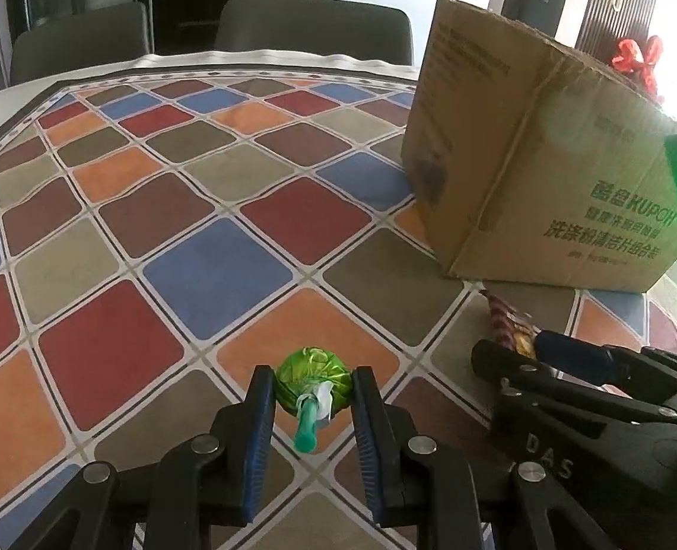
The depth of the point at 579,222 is 18.0 cm.
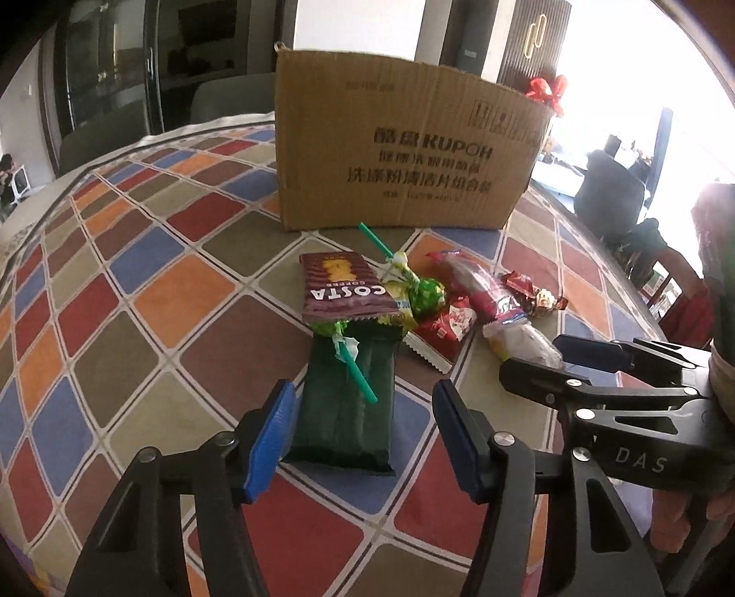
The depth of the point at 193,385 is 13.6 cm.
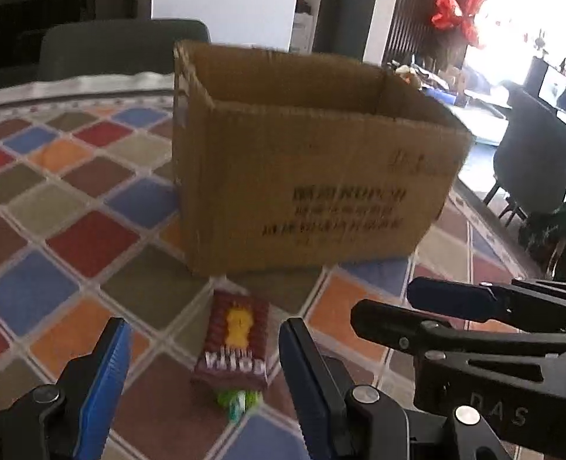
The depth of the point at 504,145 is 131.7 cm.
